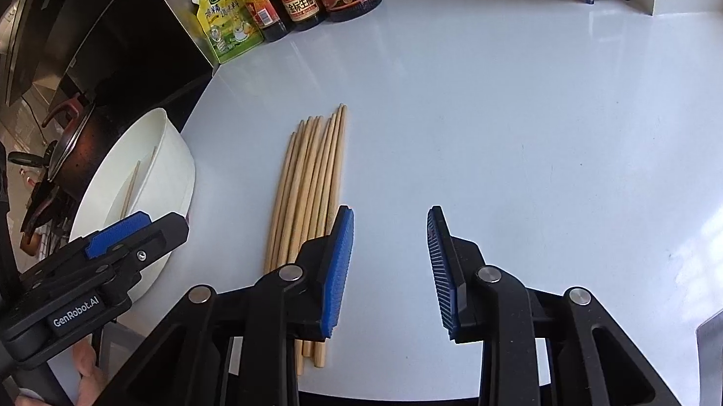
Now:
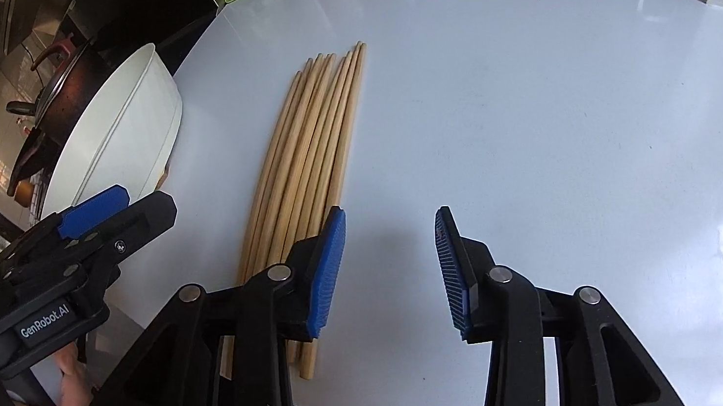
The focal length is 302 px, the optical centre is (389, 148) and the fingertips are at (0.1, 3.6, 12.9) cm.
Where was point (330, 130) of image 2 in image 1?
[323, 181]
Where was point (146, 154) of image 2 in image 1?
[170, 206]
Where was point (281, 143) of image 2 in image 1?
[286, 193]
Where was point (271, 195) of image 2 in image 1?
[281, 238]
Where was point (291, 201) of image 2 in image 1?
[297, 243]
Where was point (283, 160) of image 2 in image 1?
[289, 208]
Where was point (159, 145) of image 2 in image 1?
[179, 199]
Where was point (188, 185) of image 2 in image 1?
[206, 233]
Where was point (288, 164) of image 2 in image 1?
[293, 211]
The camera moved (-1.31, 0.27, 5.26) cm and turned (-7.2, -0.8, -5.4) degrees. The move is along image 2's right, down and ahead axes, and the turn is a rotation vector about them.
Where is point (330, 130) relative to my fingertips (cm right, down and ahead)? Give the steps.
Match in image 1: (323, 181)
Lens distortion: small
Corrected for the turn = (323, 181) rotated by (7.2, 0.8, 5.4) degrees = (327, 137)
Shift in y = 137 - 130 = 7 px, too small to triangulate
Estimated depth ≈ 19.6 cm
Right of the camera = (x - centre x) · depth / focal length = (330 - 389) · 19.6 / 302 = -3.8 cm
Down from the camera = (y - centre y) · depth / focal length = (130 - 148) · 19.6 / 302 = -1.2 cm
Offset = (right, down, depth) - fingertips = (-3.8, -1.2, 19.6) - (0.1, 3.6, 12.9) = (-3.9, -4.8, 6.7) cm
Between the fingers? no
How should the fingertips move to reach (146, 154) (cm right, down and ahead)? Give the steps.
Match in image 1: (170, 206)
Lens distortion: too large to triangulate
Estimated depth ≈ 20.4 cm
Right of the camera ≈ -21.6 cm
Down from the camera ≈ 0.5 cm
Offset = (right, down, depth) - fingertips = (-21.6, 0.5, 20.4) - (0.1, 3.6, 12.9) = (-21.7, -3.1, 7.5) cm
Between the fingers? no
